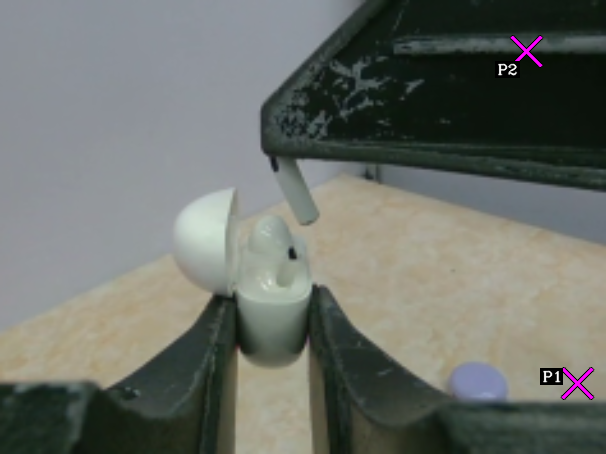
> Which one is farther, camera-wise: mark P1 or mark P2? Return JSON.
{"result": "mark P1"}
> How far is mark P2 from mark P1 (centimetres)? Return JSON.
{"result_cm": 45.5}
